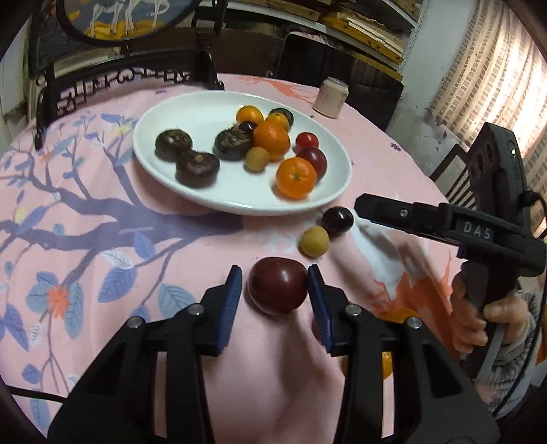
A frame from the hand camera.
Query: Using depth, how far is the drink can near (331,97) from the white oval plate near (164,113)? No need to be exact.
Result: Roughly 35 centimetres in a straight line.
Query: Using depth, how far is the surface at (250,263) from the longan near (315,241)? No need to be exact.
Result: Roughly 5 centimetres in a straight line.
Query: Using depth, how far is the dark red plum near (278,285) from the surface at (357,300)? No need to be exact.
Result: Roughly 9 centimetres in a straight line.
